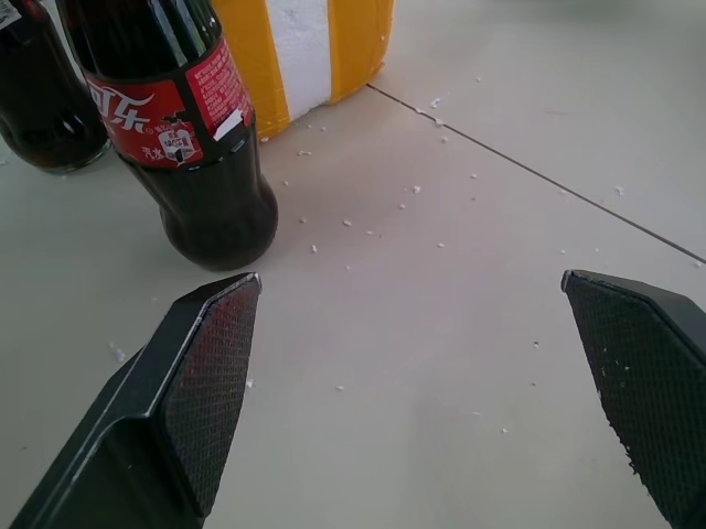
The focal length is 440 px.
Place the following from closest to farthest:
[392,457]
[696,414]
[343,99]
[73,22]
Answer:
1. [696,414]
2. [73,22]
3. [392,457]
4. [343,99]

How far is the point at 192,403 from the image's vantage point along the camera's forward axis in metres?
0.065

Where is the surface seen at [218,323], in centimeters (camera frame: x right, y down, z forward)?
(-2.3, 1.1, 7.8)

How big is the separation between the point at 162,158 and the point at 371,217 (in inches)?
5.04

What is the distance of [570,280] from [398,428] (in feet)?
0.377

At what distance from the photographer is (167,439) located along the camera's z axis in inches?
2.30

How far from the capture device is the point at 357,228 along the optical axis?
0.255 m

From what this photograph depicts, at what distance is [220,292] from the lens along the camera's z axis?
3.26 inches

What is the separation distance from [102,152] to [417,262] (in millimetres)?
211

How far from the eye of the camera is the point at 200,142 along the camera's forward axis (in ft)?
0.534

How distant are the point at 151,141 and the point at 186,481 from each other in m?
0.131

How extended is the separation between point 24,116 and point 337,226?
0.180m

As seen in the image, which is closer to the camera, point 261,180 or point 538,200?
point 261,180

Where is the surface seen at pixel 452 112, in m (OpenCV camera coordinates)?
(0.075, -0.107, 0.308)

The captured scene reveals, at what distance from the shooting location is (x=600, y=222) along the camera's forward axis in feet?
0.845

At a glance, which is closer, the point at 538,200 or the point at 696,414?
the point at 696,414

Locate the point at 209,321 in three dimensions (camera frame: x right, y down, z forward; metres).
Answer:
(-0.023, 0.010, 0.073)

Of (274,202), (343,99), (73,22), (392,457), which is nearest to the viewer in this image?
(73,22)

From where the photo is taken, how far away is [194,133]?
15.9cm

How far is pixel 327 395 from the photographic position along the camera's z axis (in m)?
0.197

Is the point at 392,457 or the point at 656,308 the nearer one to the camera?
the point at 656,308

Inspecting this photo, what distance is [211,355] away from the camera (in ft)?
0.238

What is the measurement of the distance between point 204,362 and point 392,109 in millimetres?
276
